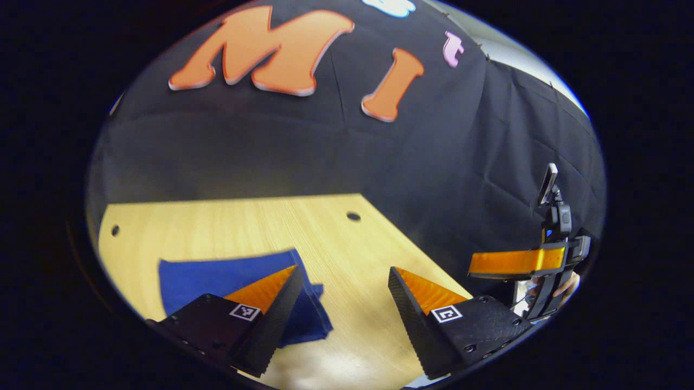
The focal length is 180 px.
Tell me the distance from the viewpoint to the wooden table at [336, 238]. The depth is 520 mm.
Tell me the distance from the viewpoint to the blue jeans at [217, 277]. The depth is 251 mm.
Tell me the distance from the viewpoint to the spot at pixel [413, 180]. The depth is 647 mm.
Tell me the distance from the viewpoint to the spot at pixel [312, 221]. The depth is 558 mm.
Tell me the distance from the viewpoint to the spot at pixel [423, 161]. The depth is 596 mm.
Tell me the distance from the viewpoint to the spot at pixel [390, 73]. The depth is 349 mm.
